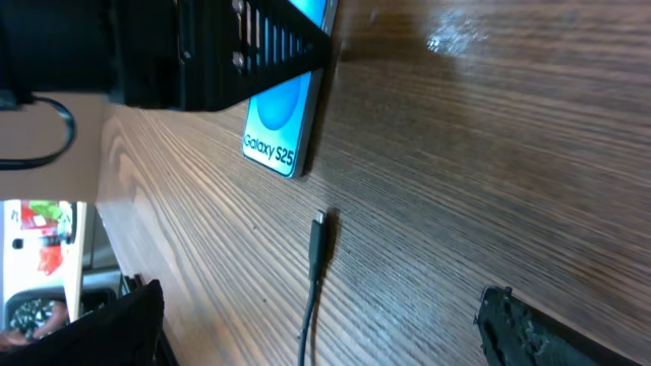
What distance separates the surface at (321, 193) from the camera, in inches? 7.5 in
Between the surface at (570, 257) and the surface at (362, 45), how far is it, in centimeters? 12.8 cm
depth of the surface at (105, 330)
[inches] 2.8 in
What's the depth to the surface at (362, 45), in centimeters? 16.8 cm
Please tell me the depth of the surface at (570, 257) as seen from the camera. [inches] 4.1 in
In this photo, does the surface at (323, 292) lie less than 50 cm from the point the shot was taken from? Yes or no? yes
